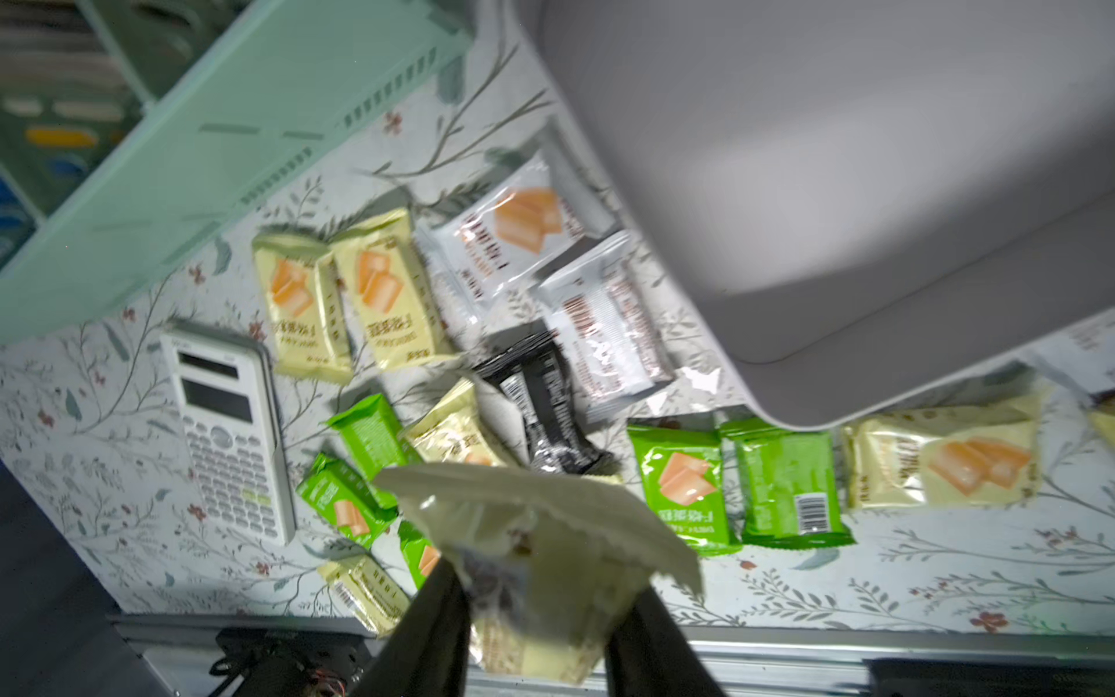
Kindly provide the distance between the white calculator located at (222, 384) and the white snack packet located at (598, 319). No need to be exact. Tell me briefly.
Close to 27 cm.
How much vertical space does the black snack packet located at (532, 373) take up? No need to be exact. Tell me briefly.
Its top is 3 cm up.
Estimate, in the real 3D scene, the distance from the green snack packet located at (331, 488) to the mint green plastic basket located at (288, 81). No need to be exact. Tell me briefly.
Just about 25 cm.
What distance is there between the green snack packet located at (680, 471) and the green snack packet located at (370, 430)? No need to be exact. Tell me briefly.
~19 cm
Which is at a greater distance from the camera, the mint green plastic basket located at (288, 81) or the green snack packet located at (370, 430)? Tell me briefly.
the green snack packet
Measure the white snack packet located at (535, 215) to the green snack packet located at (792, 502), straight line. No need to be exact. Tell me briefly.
About 19 cm.
